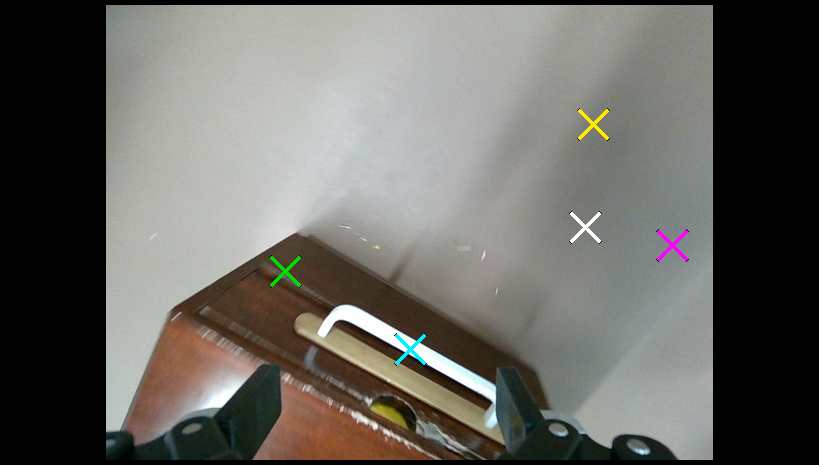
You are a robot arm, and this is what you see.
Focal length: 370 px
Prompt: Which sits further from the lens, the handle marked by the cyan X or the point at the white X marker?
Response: the point at the white X marker

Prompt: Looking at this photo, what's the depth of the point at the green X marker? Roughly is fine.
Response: 34 cm

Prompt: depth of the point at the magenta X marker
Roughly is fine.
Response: 40 cm

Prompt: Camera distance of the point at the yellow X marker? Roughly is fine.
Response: 38 cm

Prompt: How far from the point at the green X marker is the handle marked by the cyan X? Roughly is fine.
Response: 14 cm

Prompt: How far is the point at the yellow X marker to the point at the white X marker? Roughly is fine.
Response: 11 cm

